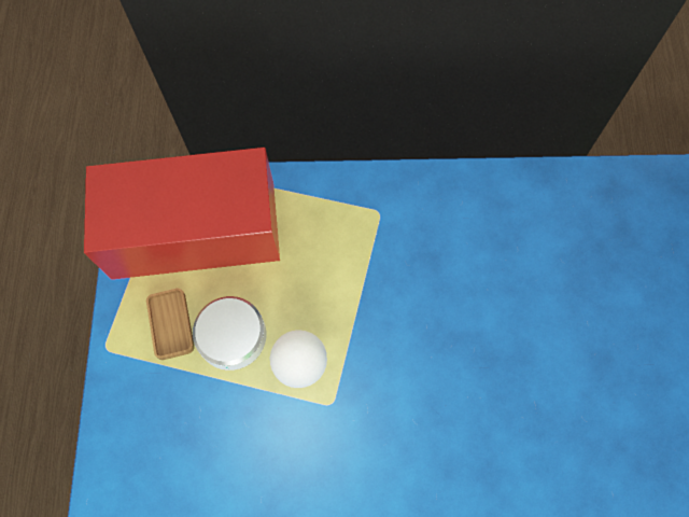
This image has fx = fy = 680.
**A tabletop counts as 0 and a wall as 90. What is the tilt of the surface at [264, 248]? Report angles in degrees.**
roughly 90 degrees

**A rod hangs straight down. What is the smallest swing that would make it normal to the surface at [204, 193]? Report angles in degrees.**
roughly 0 degrees

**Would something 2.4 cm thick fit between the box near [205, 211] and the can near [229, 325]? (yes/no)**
yes

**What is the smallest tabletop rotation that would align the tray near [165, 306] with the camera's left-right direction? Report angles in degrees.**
roughly 76 degrees

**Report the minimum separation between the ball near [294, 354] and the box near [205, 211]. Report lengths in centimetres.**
roughly 10.5 cm

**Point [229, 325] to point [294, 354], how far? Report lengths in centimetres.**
roughly 9.6 cm

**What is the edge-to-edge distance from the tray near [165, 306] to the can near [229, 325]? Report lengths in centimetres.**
roughly 0.5 cm

